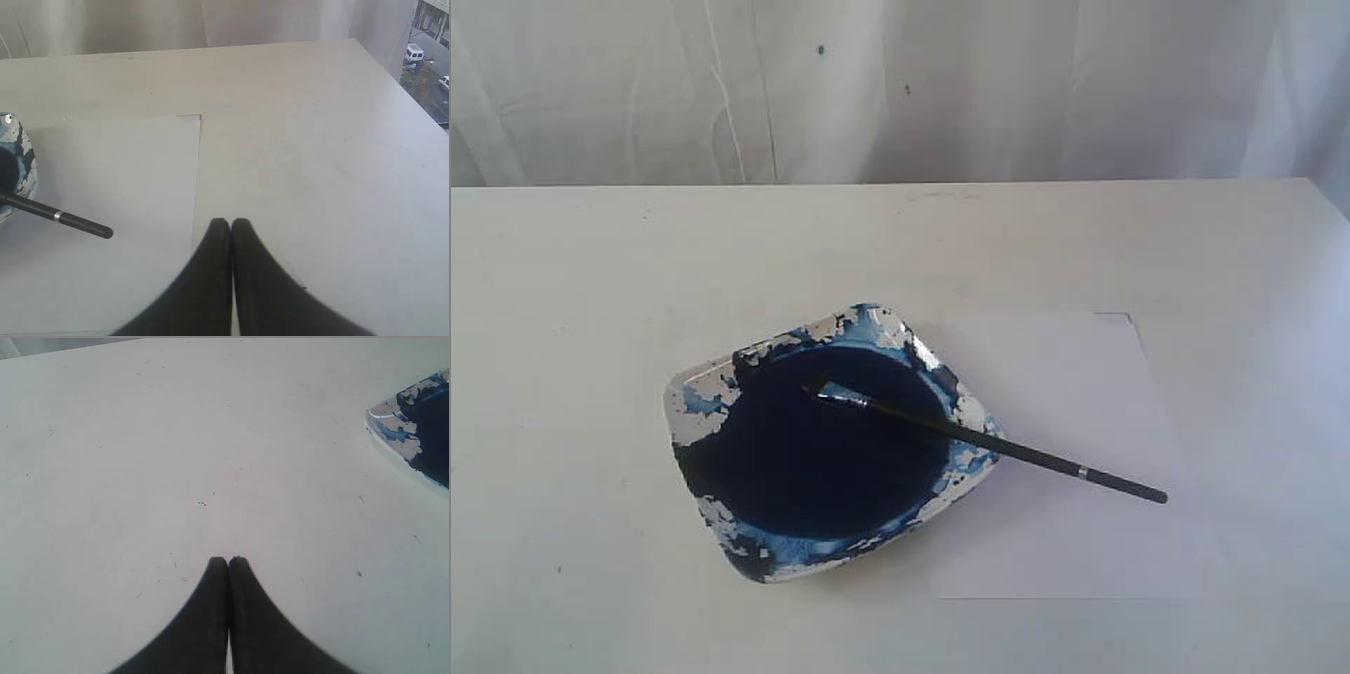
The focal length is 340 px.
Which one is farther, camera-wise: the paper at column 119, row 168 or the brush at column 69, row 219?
The paper
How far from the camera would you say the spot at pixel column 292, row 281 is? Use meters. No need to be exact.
Roughly 0.08 m
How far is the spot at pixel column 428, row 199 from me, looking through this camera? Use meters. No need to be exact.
Roughly 0.34 m
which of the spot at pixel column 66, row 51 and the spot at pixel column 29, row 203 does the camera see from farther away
The spot at pixel column 66, row 51
